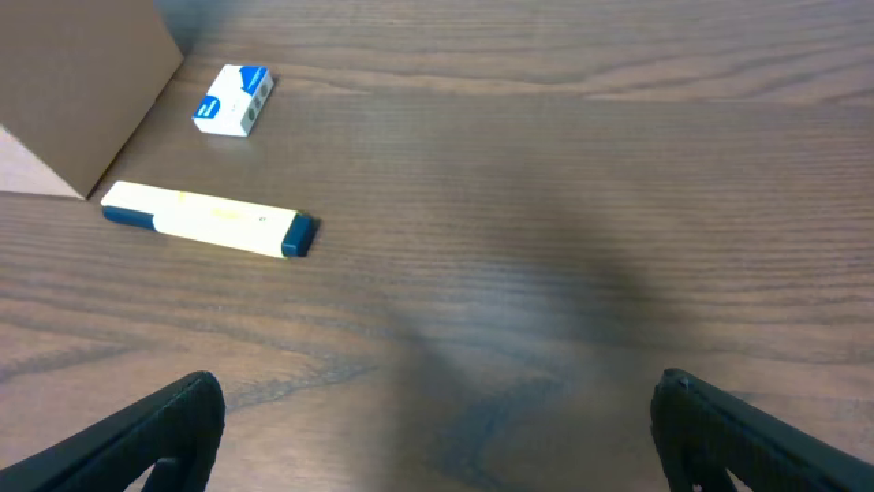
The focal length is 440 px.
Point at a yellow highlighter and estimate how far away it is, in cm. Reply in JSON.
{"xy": [205, 217], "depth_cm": 22.8}
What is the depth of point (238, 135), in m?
0.279
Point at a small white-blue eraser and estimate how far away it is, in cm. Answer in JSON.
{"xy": [235, 101], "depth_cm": 27.5}
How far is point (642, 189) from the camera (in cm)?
24.1
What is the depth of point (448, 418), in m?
0.183
